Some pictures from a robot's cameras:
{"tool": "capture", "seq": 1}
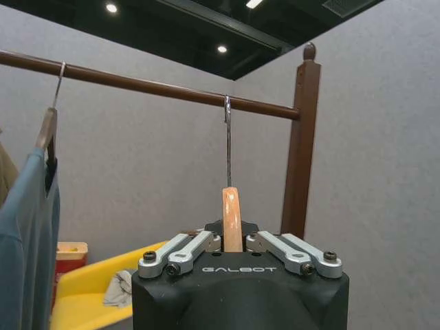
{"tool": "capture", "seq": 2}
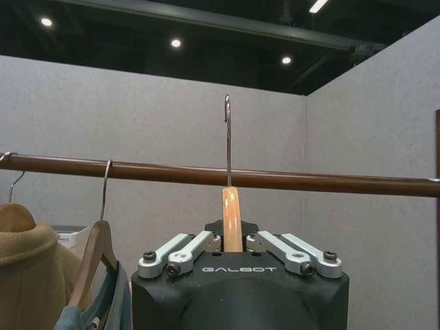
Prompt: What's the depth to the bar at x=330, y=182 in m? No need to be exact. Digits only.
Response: 0.4

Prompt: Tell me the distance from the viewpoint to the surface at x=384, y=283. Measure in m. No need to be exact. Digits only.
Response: 1.2

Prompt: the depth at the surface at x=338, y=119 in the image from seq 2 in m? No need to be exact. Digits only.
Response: 1.5

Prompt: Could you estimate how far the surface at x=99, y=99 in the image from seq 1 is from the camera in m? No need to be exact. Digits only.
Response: 1.4

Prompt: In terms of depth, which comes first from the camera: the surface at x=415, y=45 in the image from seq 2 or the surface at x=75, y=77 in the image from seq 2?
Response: surface at x=415, y=45 in the image from seq 2

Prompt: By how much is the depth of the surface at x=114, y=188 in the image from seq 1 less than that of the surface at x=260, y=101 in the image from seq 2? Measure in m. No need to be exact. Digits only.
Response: 0.7

